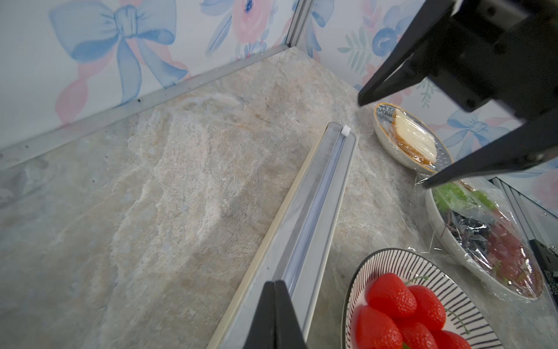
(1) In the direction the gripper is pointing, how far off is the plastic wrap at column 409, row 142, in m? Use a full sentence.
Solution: The axial distance from the jaws to the plastic wrap at column 409, row 142 is 0.319 metres.
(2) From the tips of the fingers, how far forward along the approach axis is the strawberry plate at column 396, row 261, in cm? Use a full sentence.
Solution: Along the tool axis, the strawberry plate at column 396, row 261 sits beyond the tool tip by 10.0 centimetres.
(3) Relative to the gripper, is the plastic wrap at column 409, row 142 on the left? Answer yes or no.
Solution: No.
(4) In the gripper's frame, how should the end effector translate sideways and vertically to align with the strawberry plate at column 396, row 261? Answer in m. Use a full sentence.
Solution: Move the gripper 0.142 metres to the right and 0.097 metres down.
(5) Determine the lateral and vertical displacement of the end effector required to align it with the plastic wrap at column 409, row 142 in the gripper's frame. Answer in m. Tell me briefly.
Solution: Shift 0.273 metres to the right and 0.030 metres down.
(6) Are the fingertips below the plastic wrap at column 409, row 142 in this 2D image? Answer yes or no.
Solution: Yes.
